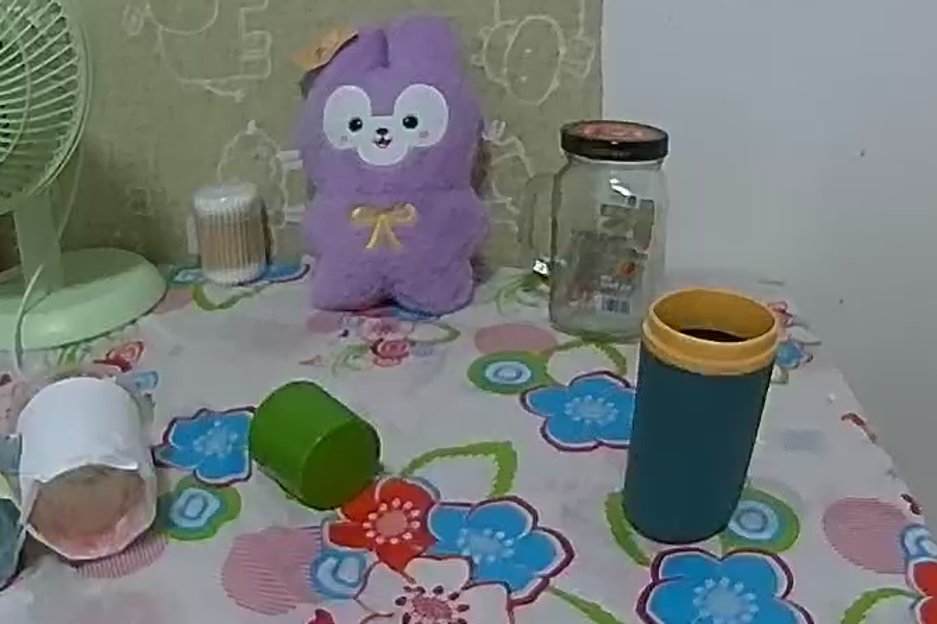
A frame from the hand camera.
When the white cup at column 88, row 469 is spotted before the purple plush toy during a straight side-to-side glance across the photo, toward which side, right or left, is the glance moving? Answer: Right
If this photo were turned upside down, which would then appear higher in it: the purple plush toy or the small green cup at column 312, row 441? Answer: The small green cup
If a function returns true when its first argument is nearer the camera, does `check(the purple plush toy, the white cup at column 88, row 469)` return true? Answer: No
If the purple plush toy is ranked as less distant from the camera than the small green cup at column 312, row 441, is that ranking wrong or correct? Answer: Wrong
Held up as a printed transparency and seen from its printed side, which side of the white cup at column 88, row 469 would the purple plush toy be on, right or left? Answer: Right
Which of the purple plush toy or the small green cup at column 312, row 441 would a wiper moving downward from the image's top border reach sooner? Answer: The purple plush toy
